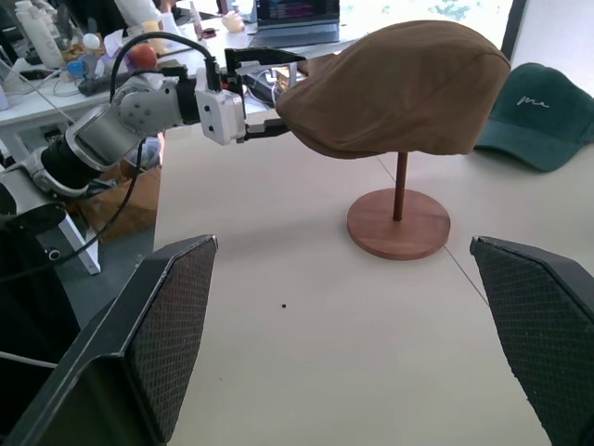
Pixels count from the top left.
(1) If I drew a straight line from the point at (570, 347) to the point at (575, 420), how long would it be? [millimeters] Format: JSON
Solution: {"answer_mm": 13}
(2) Distance from camera: which is greater, the dark baseball cap @ (533, 115) or the point at (141, 381)? Format: JSON
Solution: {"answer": "dark baseball cap @ (533, 115)"}
(3) I'd like the distance from the camera to the point at (435, 238). [millimeters] Format: JSON
Solution: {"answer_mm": 477}
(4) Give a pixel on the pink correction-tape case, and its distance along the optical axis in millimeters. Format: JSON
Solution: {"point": null, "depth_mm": null}
